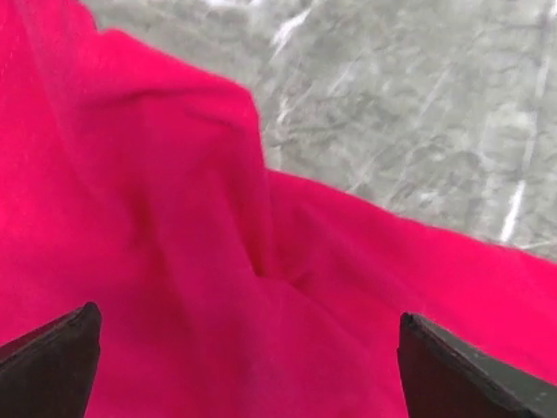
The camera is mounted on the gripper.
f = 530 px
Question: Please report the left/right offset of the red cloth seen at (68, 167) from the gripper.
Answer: Left: 7.0 cm.

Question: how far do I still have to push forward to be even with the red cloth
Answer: About 6.9 cm.

